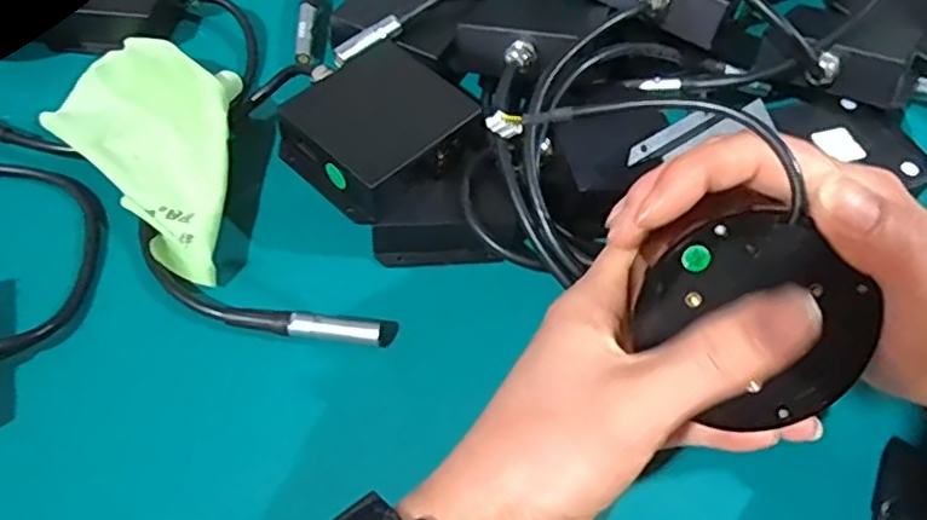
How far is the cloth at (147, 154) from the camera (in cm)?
35.0
